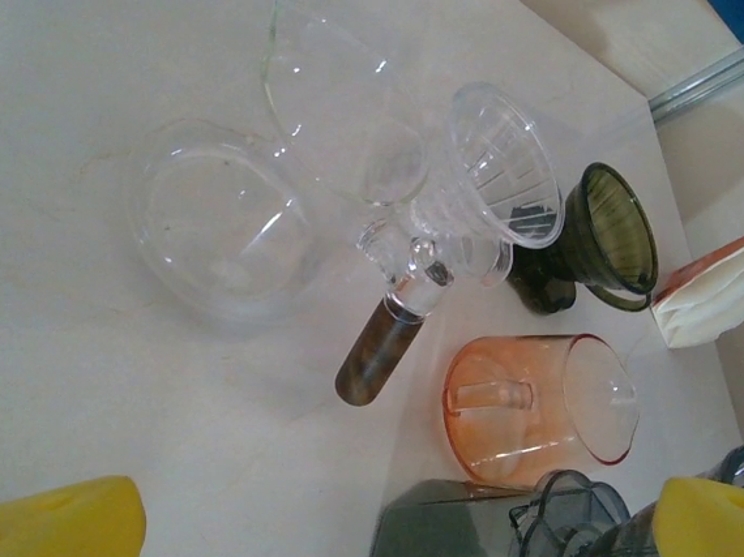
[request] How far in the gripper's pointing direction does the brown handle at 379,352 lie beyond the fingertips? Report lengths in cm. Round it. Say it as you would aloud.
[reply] Twelve centimetres.
